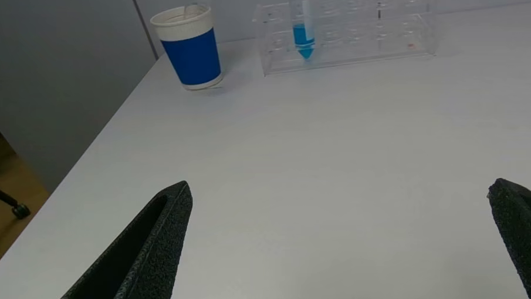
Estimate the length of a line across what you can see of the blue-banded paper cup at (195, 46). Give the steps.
True span ≈ 6.4 cm
Opposite edges: (166, 52), (216, 43)
Apparent span = √((216 − 166)² + (52 − 43)²) = 51 px
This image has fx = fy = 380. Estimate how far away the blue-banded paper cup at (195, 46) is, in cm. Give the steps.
Distance = focal length × true span / apparent span = 380 × 6.4 / 51 = 47.7 cm
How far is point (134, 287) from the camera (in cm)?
8.2
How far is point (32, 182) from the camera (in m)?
1.795
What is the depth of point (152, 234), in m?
0.095
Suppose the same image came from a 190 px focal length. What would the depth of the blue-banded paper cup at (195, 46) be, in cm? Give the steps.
Distance = focal length × true span / apparent span = 190 × 6.4 / 51 = 23.8 cm
